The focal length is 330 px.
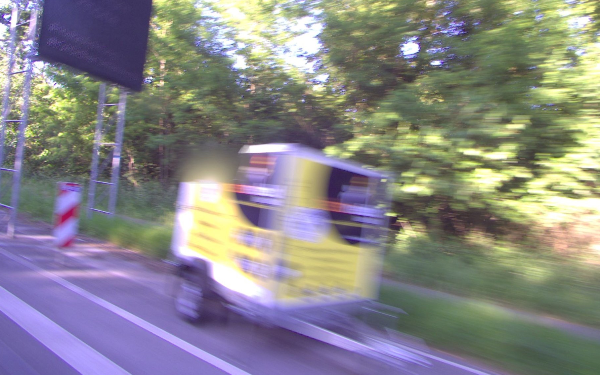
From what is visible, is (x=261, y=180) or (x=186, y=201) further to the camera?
(x=186, y=201)

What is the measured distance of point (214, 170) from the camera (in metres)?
3.99

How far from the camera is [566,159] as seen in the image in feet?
28.2

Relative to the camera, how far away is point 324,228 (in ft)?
10.9

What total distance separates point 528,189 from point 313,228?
7.96m

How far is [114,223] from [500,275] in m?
9.13

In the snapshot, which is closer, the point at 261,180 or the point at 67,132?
the point at 261,180

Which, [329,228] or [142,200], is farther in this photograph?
[142,200]

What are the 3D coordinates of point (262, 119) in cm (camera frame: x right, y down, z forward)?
(-133, -228, 1157)

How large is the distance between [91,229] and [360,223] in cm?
714

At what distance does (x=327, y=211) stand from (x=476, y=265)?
6865 millimetres

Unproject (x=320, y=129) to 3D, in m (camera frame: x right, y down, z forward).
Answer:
(0.81, -2.23, 13.27)

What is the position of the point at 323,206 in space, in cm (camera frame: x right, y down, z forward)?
(24, 18, 324)

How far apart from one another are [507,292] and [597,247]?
3120mm

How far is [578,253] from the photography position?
8331 mm

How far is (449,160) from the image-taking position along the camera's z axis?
8.24 metres

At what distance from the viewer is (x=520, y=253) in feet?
26.7

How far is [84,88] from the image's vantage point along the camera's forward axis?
14976 millimetres

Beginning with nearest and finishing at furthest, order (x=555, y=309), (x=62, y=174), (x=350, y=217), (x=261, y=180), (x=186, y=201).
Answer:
(x=261, y=180)
(x=350, y=217)
(x=186, y=201)
(x=555, y=309)
(x=62, y=174)

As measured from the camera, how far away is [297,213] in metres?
3.05

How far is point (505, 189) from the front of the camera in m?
9.66

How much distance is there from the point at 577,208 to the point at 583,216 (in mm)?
247

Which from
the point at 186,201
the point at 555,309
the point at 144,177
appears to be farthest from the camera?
the point at 144,177
